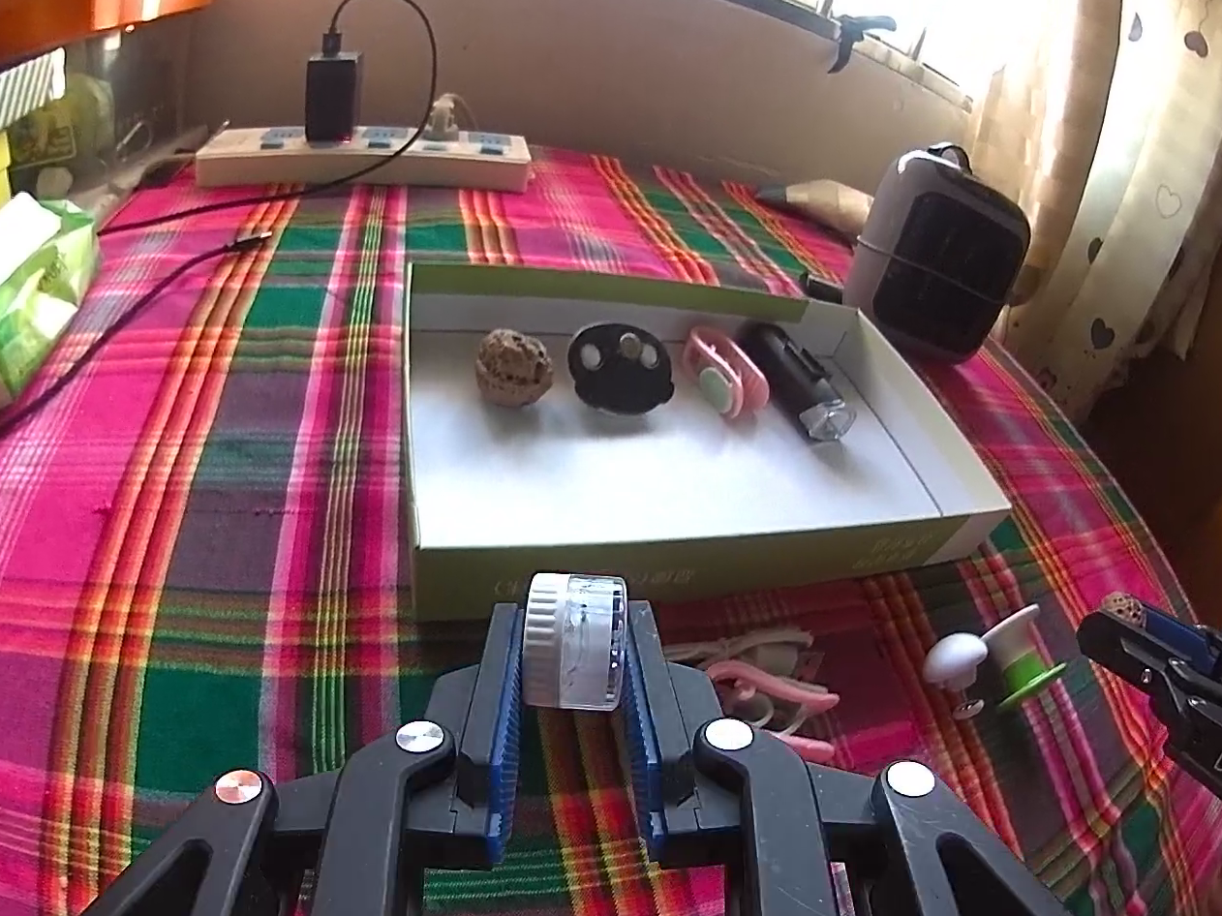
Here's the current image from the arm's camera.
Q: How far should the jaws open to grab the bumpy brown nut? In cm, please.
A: About 3.0cm.
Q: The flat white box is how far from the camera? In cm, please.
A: About 22.1cm.
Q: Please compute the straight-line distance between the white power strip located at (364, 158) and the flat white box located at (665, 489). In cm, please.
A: About 32.5cm.
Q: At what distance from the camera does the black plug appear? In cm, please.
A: About 34.5cm.
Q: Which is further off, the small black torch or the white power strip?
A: The white power strip.
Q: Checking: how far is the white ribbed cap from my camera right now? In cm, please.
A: About 10.7cm.
